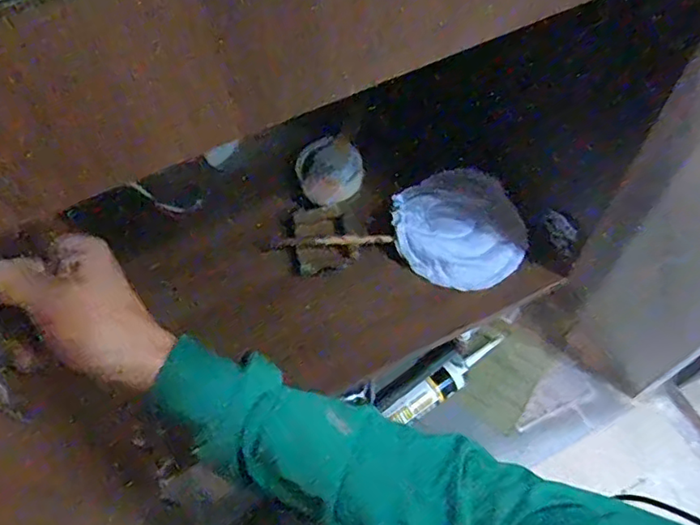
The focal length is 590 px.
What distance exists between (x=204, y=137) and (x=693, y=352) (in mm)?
732

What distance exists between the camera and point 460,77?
65.4 cm

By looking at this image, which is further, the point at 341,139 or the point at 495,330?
the point at 495,330

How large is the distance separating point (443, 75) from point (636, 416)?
0.570 metres

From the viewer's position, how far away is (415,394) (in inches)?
33.17

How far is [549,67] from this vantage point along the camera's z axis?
57.1 cm

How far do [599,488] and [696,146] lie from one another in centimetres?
49.4

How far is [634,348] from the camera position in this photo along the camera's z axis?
88.5 cm

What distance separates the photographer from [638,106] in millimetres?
556

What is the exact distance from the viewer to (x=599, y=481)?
2.728 ft

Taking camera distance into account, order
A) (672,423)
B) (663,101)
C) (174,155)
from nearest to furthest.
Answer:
(663,101), (174,155), (672,423)

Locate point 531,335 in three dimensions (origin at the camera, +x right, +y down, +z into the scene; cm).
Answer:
(27.5, 11.1, 90.2)

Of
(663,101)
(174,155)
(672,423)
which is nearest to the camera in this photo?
(663,101)

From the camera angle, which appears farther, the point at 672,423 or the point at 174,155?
the point at 672,423

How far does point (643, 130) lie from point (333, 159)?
1.156ft

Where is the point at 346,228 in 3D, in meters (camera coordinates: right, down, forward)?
(-0.005, -0.042, 0.749)

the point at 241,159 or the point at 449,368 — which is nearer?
the point at 241,159

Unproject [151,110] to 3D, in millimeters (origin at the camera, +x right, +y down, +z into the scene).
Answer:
(-235, -181, 705)

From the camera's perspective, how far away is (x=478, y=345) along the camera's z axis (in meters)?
0.861

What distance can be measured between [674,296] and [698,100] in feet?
1.245

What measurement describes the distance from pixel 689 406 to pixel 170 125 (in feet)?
2.659

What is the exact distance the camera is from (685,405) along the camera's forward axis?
857 millimetres

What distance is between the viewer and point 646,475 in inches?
32.30
